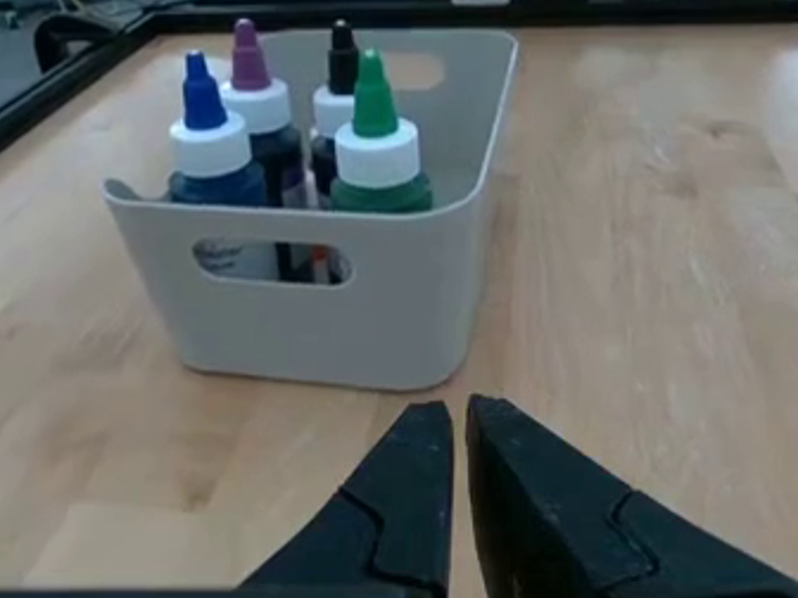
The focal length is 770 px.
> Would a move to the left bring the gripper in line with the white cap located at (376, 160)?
Yes
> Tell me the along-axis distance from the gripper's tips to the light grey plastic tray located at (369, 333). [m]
0.154 m
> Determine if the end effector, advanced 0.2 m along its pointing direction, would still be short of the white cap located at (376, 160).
No
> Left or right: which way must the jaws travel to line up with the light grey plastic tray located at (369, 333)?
Left
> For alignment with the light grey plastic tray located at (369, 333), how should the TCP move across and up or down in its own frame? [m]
Left by 0.014 m, down by 0.054 m
